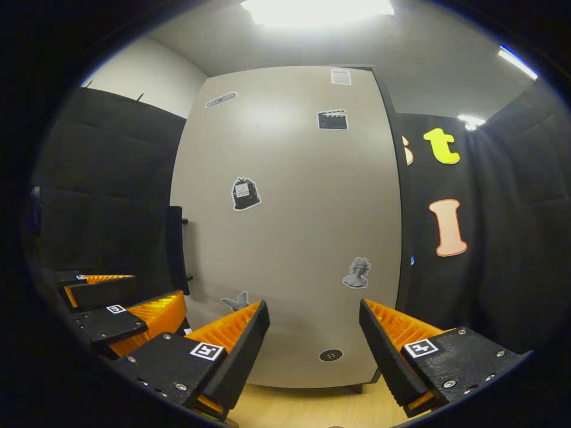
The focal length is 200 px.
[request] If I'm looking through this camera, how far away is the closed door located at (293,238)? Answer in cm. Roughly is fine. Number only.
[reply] 25
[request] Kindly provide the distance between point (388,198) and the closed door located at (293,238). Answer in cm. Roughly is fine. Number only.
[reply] 15
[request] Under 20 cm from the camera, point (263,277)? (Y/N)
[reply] N
